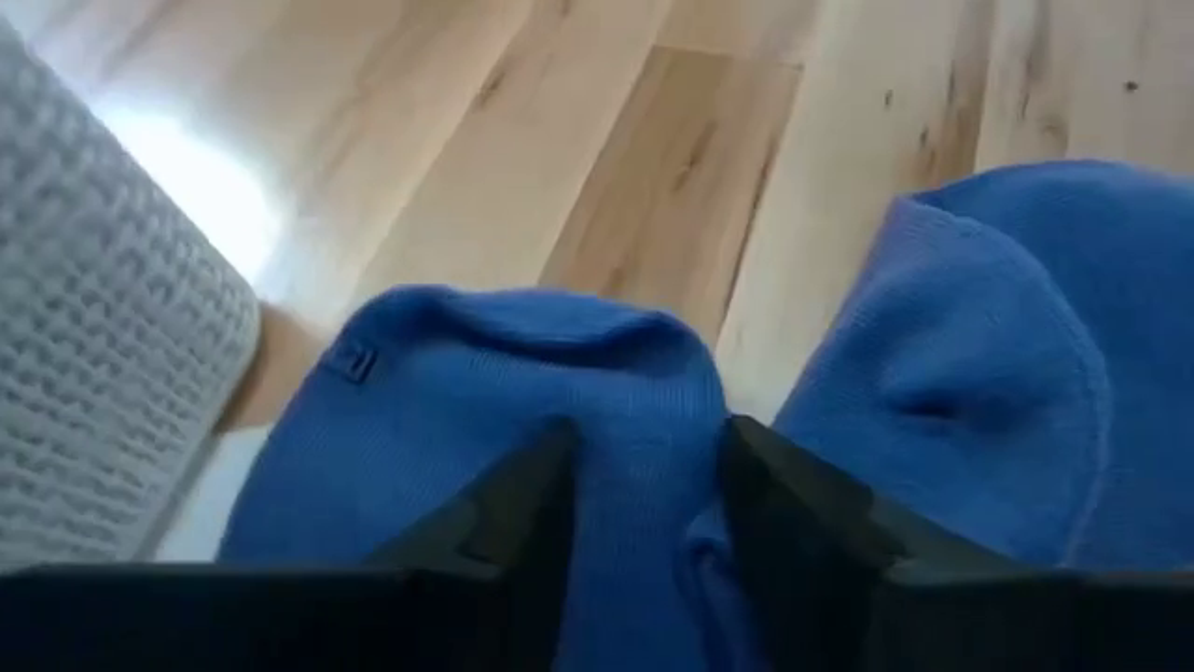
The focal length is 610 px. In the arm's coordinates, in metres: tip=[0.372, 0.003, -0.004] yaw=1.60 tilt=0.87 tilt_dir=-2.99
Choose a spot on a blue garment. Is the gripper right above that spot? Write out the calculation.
Blue garment: pixel (642, 420)
Going straight down, the gripper lands at: (656, 446)
Gap right in the image ≈ -0.002 m
Gap up in the image ≈ 0.001 m
Image right, in the arm's axes = (cos(yaw), sin(yaw)) = (cos(1.60), sin(1.60)) = (-0.029, 1.000)
Image up, in the arm's axes = (-sin(yaw), cos(yaw)) = (-1.000, -0.029)
Move = gap right · image right + gap up · image up = -0.002 · (-0.029, 1.000) + 0.001 · (-1.000, -0.029) = (-0.001, -0.002) m
Target = tip + move = (0.372, 0.003) + (-0.001, -0.002) = (0.371, 0.001) m
Distance to move = √((-0.001)² + (-0.002)²) = 0.002 m
Lined up (within 0.02 m)? 0.002 < 0.02, so yes
